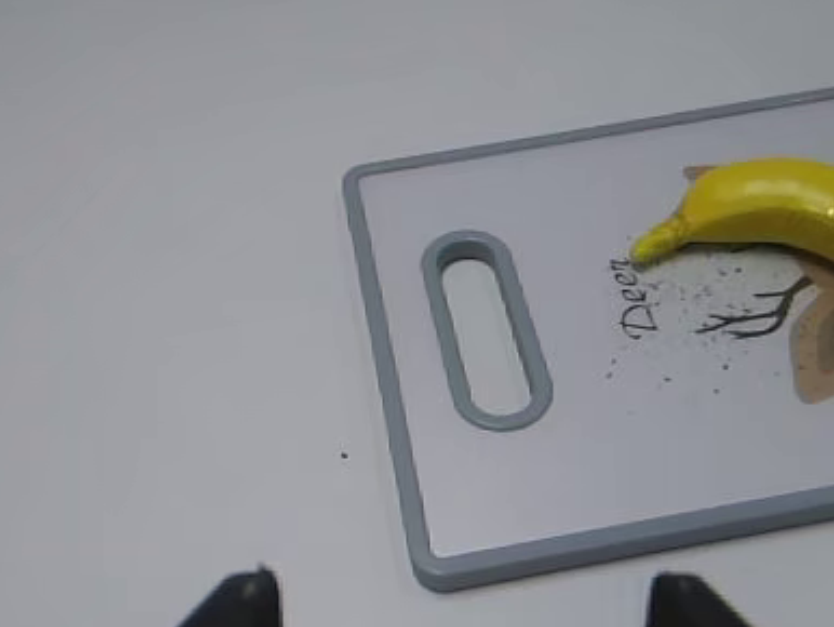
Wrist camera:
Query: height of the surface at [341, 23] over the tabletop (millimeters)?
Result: 0 millimeters
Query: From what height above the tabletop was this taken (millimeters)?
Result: 342 millimeters
